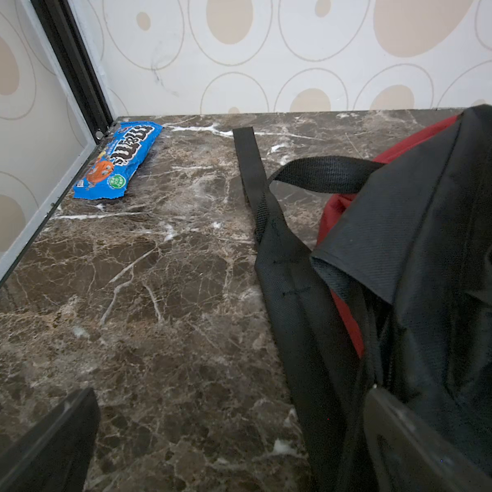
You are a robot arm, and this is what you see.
> Which of the two, the black bag @ (424, 258) or the blue candy packet @ (104, 181), is closer to the fingers of the gripper?
(A) the blue candy packet (B) the black bag
B
